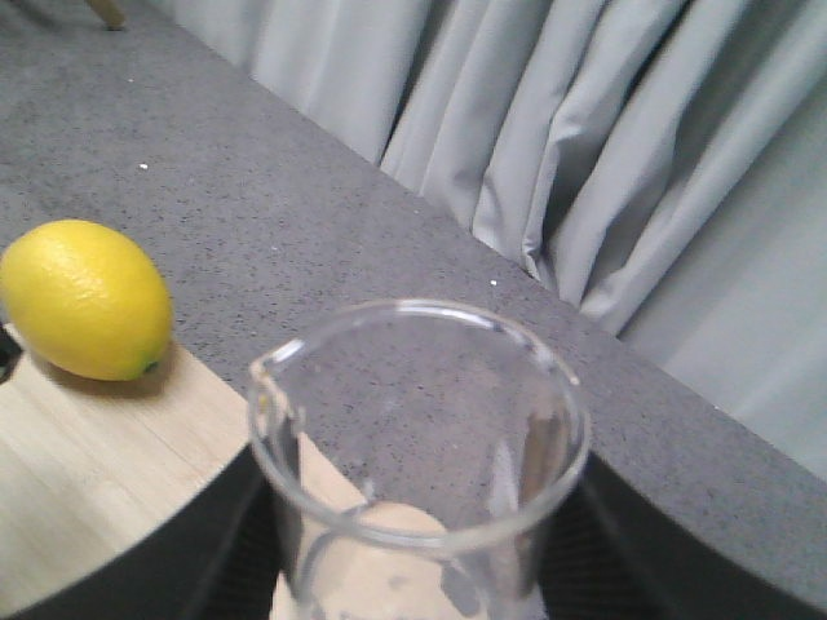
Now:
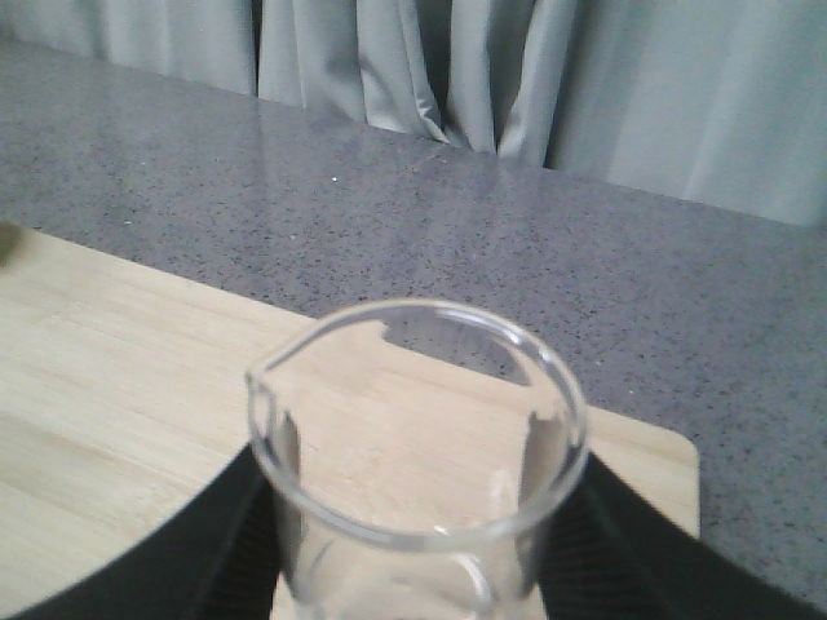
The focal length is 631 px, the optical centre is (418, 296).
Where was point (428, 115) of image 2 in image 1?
[530, 253]
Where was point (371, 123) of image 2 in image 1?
[475, 233]
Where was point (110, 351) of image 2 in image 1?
hidden
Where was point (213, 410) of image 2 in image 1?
out of view
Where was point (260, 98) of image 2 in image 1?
[381, 170]
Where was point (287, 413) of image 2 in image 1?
moved
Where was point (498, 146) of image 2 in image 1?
[582, 302]
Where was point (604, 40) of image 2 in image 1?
[712, 253]
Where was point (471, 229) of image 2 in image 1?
hidden
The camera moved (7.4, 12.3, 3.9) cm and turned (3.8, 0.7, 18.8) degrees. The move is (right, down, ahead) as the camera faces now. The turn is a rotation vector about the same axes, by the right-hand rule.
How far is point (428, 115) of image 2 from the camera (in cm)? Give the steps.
In image 1: (530, 253)
Lens distortion: small
With the camera's turn undone = (530, 253) rotated by (-3.8, -0.7, -18.8) degrees = (509, 262)
Shift in y = 262 - 115 = 147 px
Pixels from centre = 262 - 296 = -34 px
Depth = (focal length * move down - pixels from centre * move ahead) / shift = (631 * 12.3 - (-34) * 3.9) / 147 = (7761.3 - (-132.6)) / 147 = 7893.9 / 147 = 53.7 cm
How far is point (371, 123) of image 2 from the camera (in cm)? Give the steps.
In image 1: (475, 233)
Lens distortion: small
With the camera's turn undone = (475, 233) rotated by (-3.8, -0.7, -18.8) degrees = (451, 261)
Shift in y = 261 - 123 = 138 px
Pixels from centre = 261 - 296 = -35 px
Depth = (focal length * move down - pixels from centre * move ahead) / shift = (631 * 12.3 - (-35) * 3.9) / 138 = (7761.3 - (-136.5)) / 138 = 7897.8 / 138 = 57.2 cm
